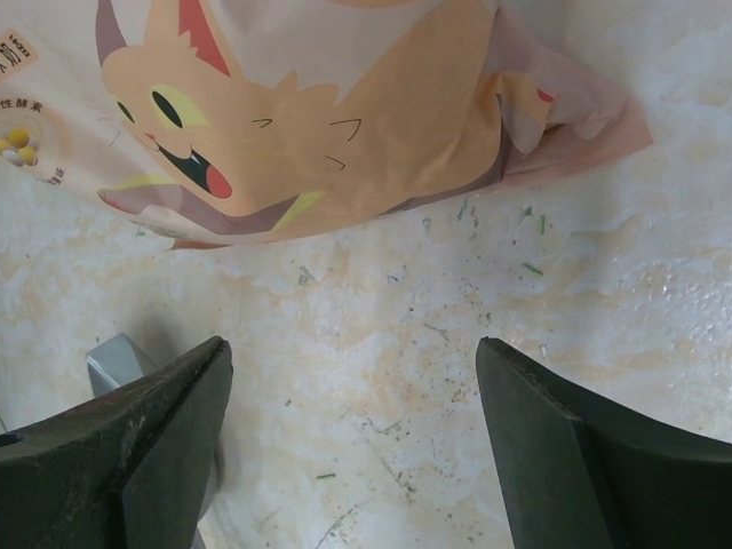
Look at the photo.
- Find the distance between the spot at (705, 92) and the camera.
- Approximately 19.3 centimetres.
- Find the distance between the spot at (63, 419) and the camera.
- Approximately 8.7 centimetres.
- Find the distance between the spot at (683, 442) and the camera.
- Approximately 7.2 centimetres.
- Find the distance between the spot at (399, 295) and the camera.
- Approximately 26.6 centimetres.
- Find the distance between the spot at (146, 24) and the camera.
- Approximately 12.7 centimetres.
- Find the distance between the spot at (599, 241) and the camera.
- Approximately 21.7 centimetres.
